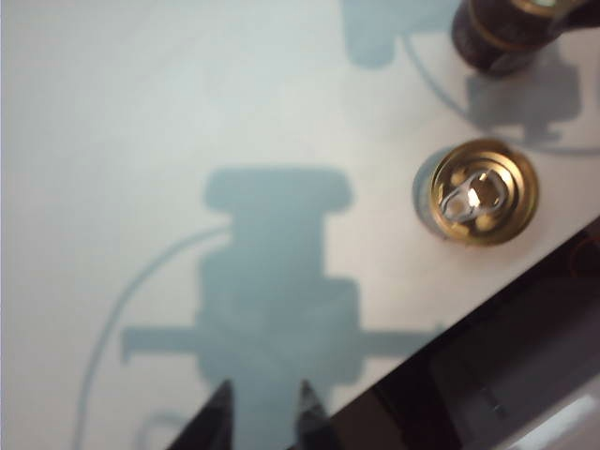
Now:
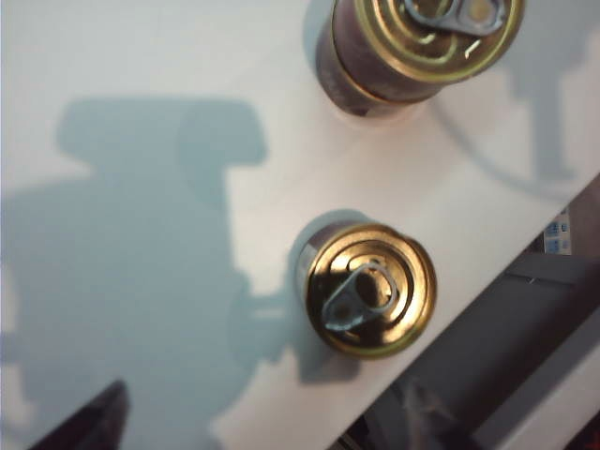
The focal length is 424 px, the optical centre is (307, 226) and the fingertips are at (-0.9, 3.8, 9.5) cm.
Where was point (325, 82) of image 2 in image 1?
[459, 42]
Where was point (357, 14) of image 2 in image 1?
out of view
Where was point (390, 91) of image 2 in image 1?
[512, 33]
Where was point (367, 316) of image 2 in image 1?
[479, 211]
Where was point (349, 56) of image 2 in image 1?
[482, 8]
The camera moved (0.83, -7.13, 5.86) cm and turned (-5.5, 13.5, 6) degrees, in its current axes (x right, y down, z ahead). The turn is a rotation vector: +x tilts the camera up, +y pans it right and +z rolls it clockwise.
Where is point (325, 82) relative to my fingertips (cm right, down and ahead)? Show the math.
In image 1: (459, 42)
Lens distortion: small
With the camera's turn undone = (459, 42) rotated by (5.5, -13.5, -6) degrees = (336, -8)
Disparity in y = -8 - 82 = -90 px
Pixels from centre = -8 - 226 = -234 px
Depth = (focal length * move down - pixels from centre * move ahead) / disparity = (424 * (-7.13) - (-234) * 5.86) / (-90) = (-3023.12 - (-1371.24)) / (-90) = -1651.88 / (-90) = 18.4 cm
Right of the camera = (x - centre x) * depth / focal length = (325 - 307) * 18.4 / 424 = 0.8 cm
Down from the camera = (y - centre y) * depth / focal length = (82 - 226) * 18.4 / 424 = -6.2 cm
Offset = (right, down, depth) - fingertips = (0.8, -6.2, 18.4) - (-0.9, 3.8, 9.5) = (1.7, -10.0, 8.9) cm
Is that point where the fingertips would close? no
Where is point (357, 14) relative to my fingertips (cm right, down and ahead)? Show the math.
In image 1: out of view, so can't triangulate
Depth ≈ 12.9 cm
Right of the camera = (x - centre x) * depth / focal length = (357 - 307) * 12.9 / 424 = 1.5 cm
Down from the camera = (y - centre y) * depth / focal length = (14 - 226) * 12.9 / 424 = -6.5 cm
Offset = (right, down, depth) - fingertips = (1.5, -6.5, 12.9) - (-0.9, 3.8, 9.5) = (2.4, -10.3, 3.4) cm
Is that point where the fingertips would close? no
